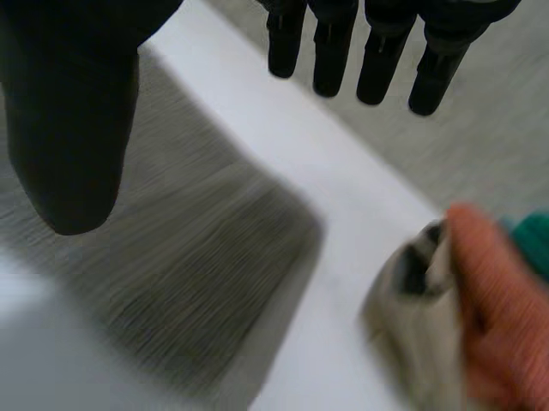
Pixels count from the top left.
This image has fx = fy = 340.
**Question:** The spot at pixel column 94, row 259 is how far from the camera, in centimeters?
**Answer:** 16.3

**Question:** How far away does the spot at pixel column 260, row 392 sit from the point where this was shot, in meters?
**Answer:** 0.166

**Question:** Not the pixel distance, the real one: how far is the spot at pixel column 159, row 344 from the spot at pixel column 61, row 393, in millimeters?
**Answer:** 41

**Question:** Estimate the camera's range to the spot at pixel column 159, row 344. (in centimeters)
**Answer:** 15.4

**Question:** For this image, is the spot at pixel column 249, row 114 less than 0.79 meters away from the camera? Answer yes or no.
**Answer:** Yes.

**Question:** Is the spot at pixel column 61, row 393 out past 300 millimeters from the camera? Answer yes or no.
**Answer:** No.

